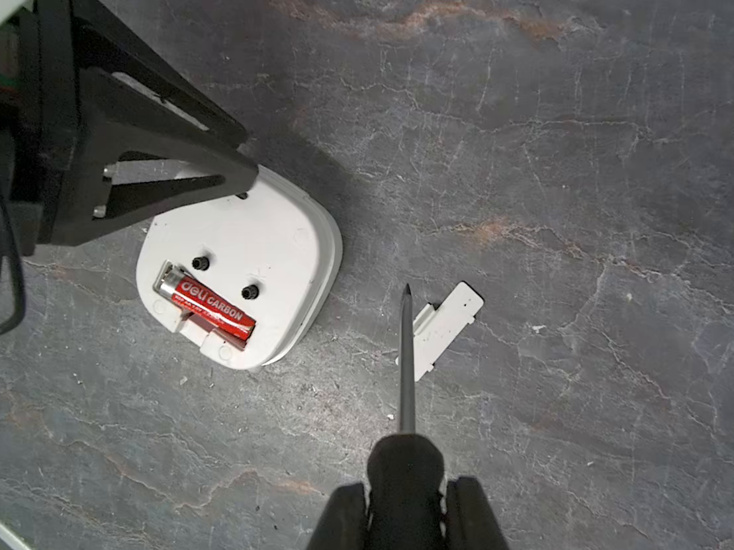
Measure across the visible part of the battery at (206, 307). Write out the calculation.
Real size ≈ 5.4 cm
Edge pixels: (159, 274), (248, 337)
Size in the image = √((248 - 159)² + (337 - 274)²) = 109 px
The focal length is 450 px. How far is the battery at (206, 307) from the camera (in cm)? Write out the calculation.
Depth = focal length × real size / size in the image = 450 × 5.4 / 109 = 22.3 cm
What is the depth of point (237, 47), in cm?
25.5
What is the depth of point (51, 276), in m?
0.284
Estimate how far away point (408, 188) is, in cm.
24.4
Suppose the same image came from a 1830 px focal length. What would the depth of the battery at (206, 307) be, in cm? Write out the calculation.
Depth = focal length × real size / size in the image = 1830 × 5.4 / 109 = 90.7 cm
